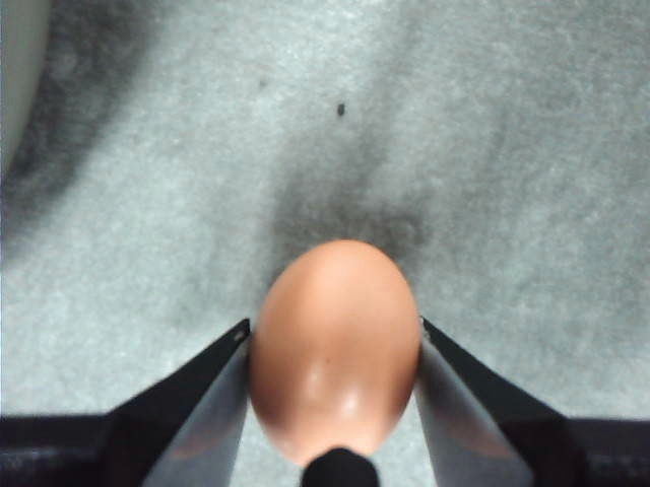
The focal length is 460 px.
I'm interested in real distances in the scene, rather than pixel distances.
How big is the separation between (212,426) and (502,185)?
104 mm

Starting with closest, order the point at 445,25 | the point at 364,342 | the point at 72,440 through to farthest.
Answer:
the point at 72,440 < the point at 364,342 < the point at 445,25

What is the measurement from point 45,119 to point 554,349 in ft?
0.569

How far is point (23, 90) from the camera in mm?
116

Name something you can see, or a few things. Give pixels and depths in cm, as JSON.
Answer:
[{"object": "brown-orange egg", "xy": [335, 346], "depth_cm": 9.7}]

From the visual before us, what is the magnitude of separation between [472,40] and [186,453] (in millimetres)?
129

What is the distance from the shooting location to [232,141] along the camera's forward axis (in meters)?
0.141

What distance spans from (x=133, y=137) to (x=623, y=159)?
14.8cm

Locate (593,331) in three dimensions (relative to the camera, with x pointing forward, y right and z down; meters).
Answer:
(0.142, 0.080, 0.028)

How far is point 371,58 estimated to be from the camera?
137 mm

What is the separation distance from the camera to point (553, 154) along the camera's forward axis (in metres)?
0.137

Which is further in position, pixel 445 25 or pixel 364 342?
pixel 445 25

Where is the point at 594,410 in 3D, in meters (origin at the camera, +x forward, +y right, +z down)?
(0.144, 0.082, 0.053)

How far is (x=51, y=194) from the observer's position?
145 millimetres

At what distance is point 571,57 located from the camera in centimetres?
13.4

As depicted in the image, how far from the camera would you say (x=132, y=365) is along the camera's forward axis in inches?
5.88

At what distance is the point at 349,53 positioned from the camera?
0.137 m

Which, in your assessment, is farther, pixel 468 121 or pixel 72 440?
pixel 468 121
